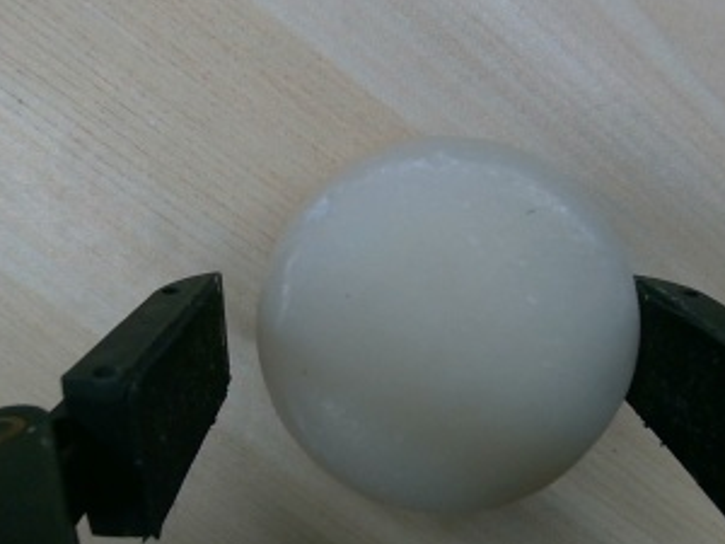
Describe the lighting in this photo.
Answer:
Dim and fairly soft
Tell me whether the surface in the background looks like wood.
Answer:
Yes, it has wood grain
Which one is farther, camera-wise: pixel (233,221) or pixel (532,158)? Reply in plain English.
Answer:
Pixel (233,221) lies farther out.
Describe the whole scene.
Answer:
A smooth, rounded, off-white object sits between two black gripper fingers. The right finger appears to meet its edge, while there is a gap on the left. Behind it is a pale surface with wood grain running diagonally.
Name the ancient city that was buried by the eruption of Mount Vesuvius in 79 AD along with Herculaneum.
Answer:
Pompeii
